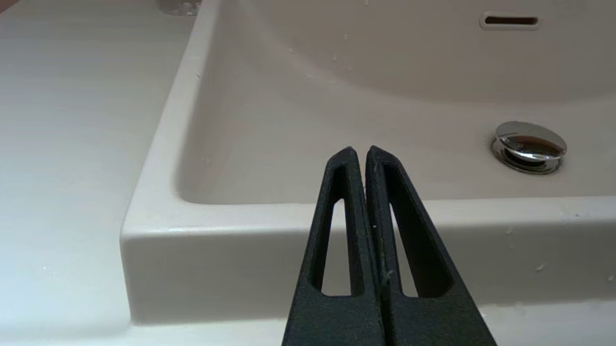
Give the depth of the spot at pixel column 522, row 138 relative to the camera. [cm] approx. 42.9 centimetres
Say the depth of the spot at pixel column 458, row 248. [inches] approx. 7.0 inches
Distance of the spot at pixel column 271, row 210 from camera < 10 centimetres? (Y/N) N
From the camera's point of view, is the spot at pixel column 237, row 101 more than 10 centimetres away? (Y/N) Y
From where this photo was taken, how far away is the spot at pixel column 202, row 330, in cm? approx. 19.3 centimetres
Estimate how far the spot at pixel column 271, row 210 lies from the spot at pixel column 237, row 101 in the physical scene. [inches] approx. 7.2 inches
